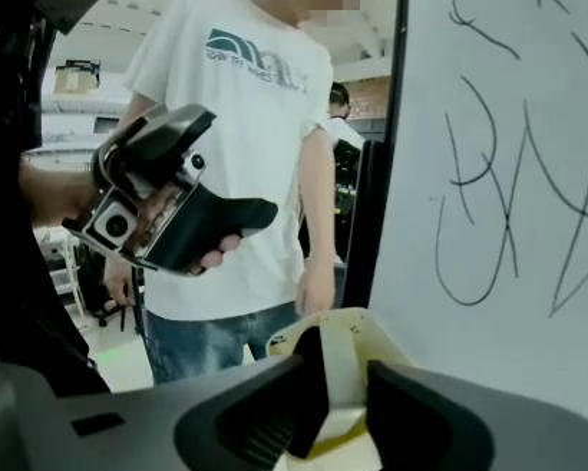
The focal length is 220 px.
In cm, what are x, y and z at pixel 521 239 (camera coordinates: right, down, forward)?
(10.3, 0.0, 6.6)

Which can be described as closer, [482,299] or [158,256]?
[482,299]

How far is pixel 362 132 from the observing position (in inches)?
61.60

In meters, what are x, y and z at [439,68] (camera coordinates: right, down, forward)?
(0.099, -0.127, 0.115)

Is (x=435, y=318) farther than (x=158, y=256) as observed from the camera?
No

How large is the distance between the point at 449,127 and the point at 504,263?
0.094 metres

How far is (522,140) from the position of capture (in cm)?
6.4

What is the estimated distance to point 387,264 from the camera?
179 millimetres

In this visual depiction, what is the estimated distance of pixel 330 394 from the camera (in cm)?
8.5

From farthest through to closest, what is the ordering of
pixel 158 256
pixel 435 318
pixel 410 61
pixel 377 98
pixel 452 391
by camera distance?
1. pixel 377 98
2. pixel 158 256
3. pixel 410 61
4. pixel 435 318
5. pixel 452 391

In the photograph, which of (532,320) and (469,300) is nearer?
(532,320)

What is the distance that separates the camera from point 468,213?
99 mm

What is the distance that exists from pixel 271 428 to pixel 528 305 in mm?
126

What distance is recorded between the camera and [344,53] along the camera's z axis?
2242 millimetres

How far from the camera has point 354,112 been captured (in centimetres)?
228.2

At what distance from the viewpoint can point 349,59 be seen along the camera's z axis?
2303 millimetres

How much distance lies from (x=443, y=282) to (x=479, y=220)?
0.151 ft

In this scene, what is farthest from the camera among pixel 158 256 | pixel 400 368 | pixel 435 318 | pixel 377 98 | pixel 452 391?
pixel 377 98

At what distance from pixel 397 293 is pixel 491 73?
170 mm

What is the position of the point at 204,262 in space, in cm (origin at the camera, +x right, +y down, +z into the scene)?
(-9.1, 2.6, 21.7)

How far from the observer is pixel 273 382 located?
0.247 feet

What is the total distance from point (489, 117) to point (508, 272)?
86 mm
